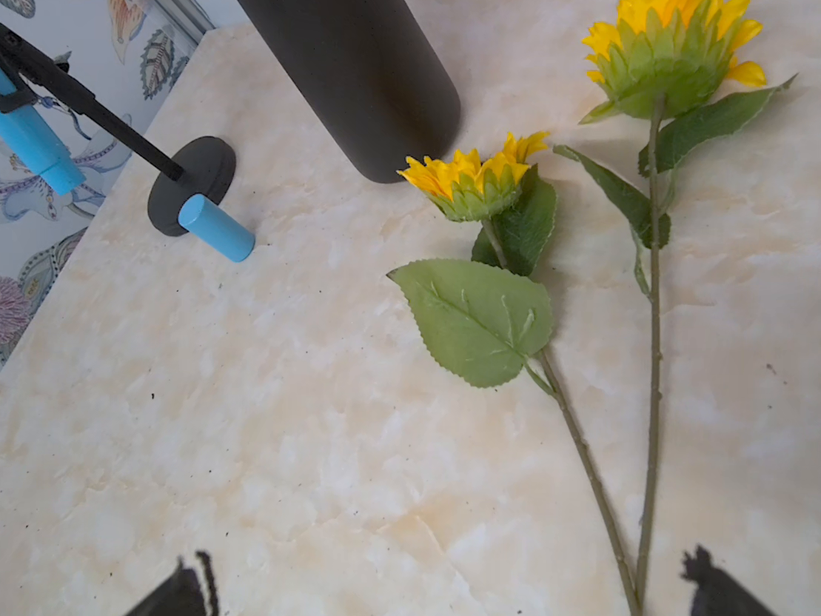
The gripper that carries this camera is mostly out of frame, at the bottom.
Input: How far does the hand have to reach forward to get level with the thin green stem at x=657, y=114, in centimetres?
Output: 24.3
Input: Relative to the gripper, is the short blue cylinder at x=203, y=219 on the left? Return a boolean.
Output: true
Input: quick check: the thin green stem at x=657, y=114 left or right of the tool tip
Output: right
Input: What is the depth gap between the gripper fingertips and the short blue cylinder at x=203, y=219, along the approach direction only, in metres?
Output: 0.336
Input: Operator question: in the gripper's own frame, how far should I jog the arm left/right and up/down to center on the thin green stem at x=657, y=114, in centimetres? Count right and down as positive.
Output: 11.9, -6.1
